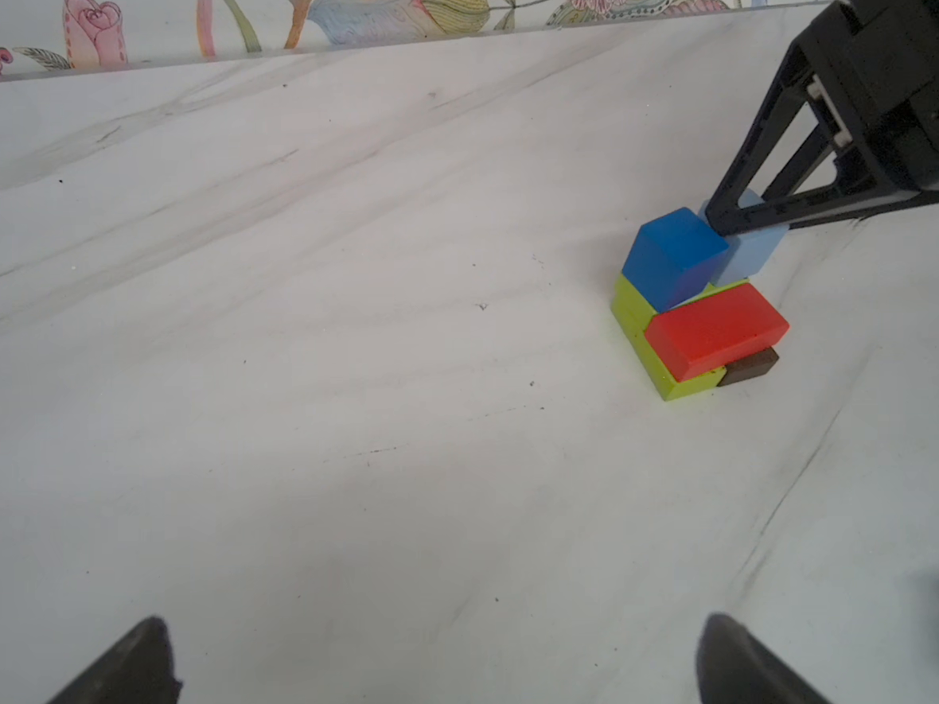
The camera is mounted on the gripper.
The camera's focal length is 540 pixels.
Tell me which is farther from the gripper's fingertips, the brown block at (750, 366) or the dark blue block at (672, 260).
Answer: brown block
Give the sideways direction in the photo in which the red block at (716, 330) must be moved to align with the gripper.
Answer: left
Does a forward translation of 10cm leave the gripper's fingertips short of the point level with the red block at (716, 330)?
Answer: Yep
